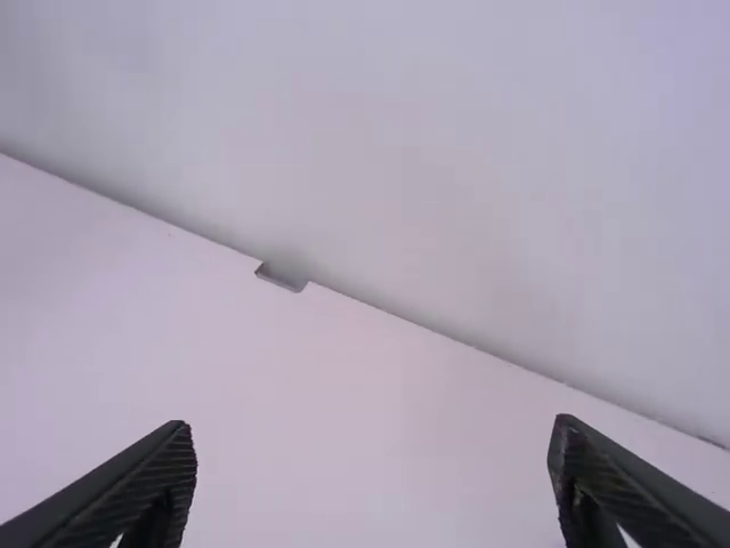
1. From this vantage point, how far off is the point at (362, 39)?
0.434 metres
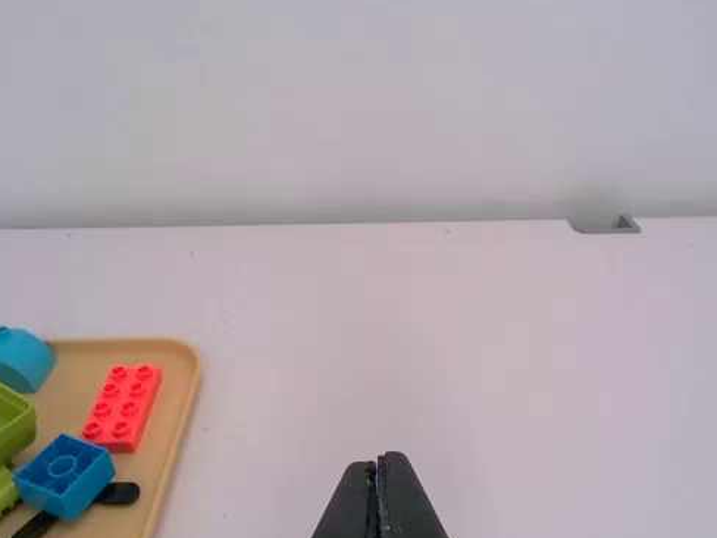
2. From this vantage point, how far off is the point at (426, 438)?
0.339 metres
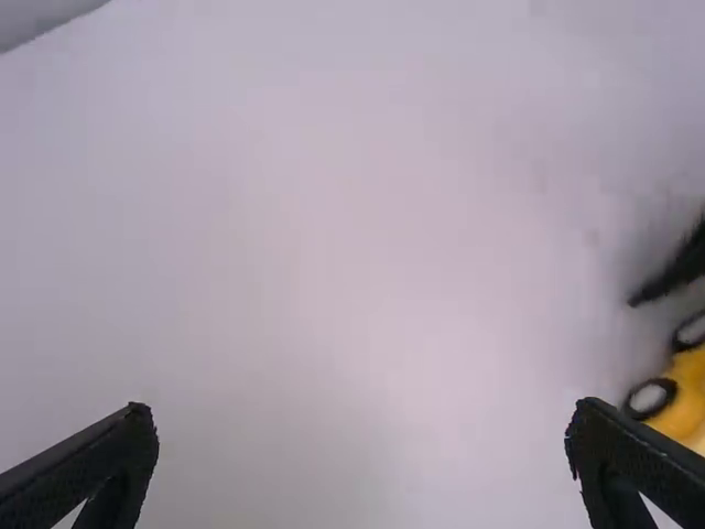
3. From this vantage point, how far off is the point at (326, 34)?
0.266 metres
